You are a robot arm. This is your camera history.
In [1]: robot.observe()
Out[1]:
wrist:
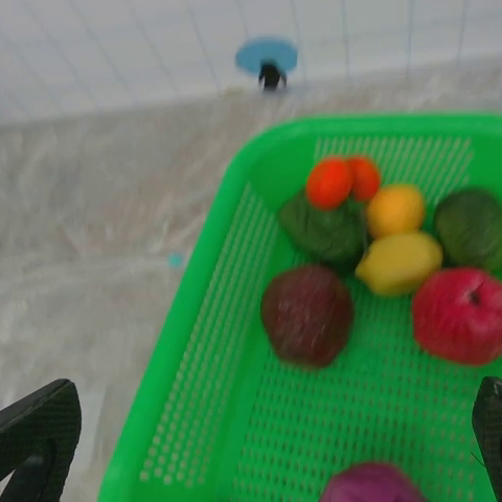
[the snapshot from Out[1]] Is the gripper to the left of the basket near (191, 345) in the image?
No
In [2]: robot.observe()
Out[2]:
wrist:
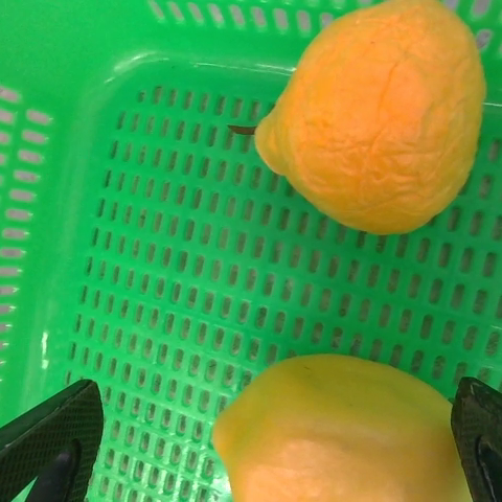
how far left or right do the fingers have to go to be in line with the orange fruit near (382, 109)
Right 0.021 meters
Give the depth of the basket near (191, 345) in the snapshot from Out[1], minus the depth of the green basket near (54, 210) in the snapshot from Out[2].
0.145 meters
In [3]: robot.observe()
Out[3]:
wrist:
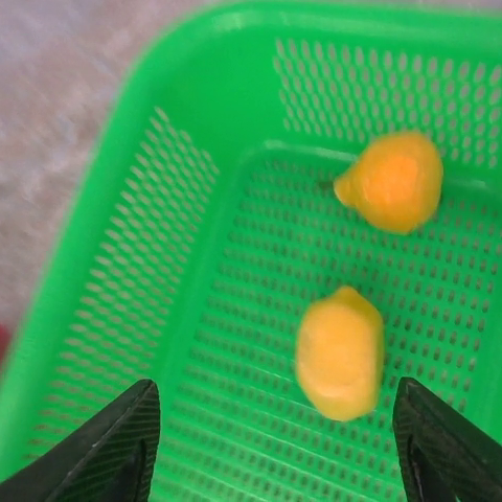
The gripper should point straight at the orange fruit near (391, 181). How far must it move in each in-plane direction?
Right 0.062 meters / up 0.012 meters
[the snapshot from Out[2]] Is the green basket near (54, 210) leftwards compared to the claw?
Yes
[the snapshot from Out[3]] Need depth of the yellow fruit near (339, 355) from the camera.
0.206 meters
